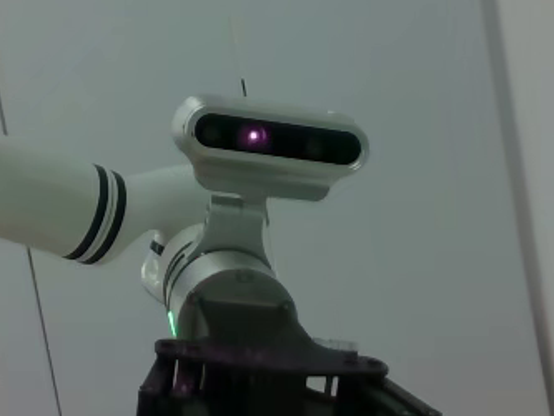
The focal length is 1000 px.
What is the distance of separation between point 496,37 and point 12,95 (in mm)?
730

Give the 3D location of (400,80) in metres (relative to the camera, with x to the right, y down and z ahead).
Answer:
(0.184, -0.191, 1.521)

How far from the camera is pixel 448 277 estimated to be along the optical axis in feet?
5.200

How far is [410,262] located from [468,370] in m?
0.199

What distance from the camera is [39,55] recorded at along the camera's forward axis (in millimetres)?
1512

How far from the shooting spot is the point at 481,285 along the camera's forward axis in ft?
5.201

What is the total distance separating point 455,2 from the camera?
1.504 meters

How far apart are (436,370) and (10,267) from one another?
0.698m

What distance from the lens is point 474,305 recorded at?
1.593 meters

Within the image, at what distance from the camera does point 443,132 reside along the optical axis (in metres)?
1.535

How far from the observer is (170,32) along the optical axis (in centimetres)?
150.8

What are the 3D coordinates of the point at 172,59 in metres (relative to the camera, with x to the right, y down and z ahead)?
(-0.158, -0.225, 1.515)

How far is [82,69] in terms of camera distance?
1516 millimetres

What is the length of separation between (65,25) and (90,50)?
5.2cm

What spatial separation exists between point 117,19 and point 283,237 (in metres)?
0.422

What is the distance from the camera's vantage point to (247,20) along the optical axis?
1.504 metres

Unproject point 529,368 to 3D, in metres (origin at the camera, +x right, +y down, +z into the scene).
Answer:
(0.396, 0.252, 1.610)

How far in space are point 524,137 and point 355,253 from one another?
31.0 cm
